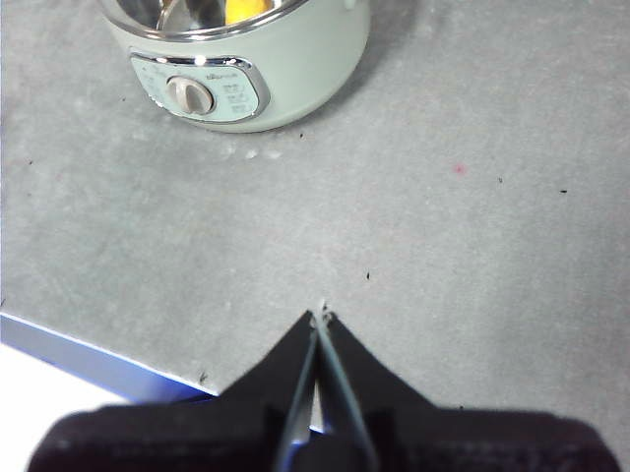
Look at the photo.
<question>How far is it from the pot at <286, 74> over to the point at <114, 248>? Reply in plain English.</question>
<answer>Roughly 231 millimetres in a straight line.</answer>
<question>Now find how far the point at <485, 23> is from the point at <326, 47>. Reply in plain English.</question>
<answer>My estimate is 203 millimetres.</answer>
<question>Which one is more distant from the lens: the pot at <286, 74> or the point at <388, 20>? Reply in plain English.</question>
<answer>I think the point at <388, 20>.</answer>
